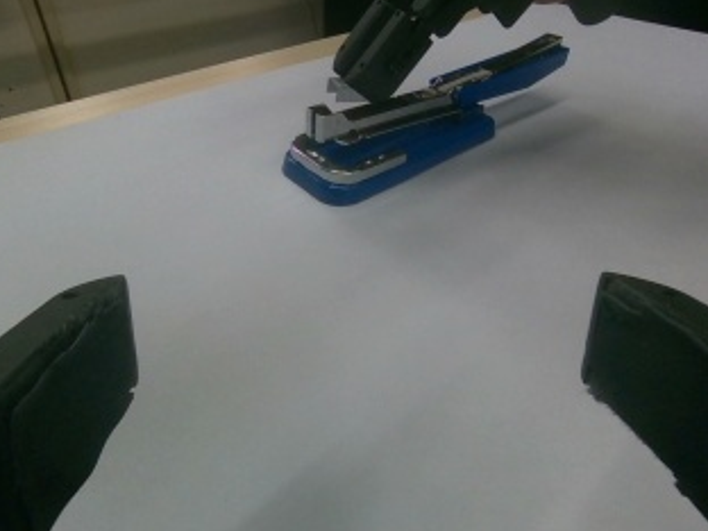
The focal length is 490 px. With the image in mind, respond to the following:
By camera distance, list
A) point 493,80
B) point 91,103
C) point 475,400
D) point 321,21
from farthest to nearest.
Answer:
point 321,21, point 91,103, point 493,80, point 475,400

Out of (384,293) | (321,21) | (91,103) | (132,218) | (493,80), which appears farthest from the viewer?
(321,21)

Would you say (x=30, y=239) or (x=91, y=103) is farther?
(x=91, y=103)

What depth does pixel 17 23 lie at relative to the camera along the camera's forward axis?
3.615 ft

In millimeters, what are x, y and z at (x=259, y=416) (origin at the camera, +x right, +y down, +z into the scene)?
(-31, 50, 160)

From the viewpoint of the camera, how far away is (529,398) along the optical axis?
17.3 centimetres

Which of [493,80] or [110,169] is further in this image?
[493,80]

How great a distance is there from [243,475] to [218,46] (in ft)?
5.230

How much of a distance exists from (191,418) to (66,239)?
0.124 metres

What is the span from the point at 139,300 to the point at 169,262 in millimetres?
25

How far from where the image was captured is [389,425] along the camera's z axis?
0.161 m

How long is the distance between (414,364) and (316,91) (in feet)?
0.826

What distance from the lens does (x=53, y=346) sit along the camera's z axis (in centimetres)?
6.3

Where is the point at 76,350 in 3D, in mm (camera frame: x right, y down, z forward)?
(-40, 12, 67)

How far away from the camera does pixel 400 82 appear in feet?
0.784

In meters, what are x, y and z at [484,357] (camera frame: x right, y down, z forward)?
(0.047, 0.034, 0.185)

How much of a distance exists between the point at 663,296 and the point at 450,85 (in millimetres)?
241

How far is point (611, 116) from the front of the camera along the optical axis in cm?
34.7

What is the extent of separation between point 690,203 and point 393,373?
7.79 inches

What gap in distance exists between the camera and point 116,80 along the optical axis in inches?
52.54

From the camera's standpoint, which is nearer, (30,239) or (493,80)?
(30,239)

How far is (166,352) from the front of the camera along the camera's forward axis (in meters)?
0.177

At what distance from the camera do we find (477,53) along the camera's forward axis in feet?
1.443
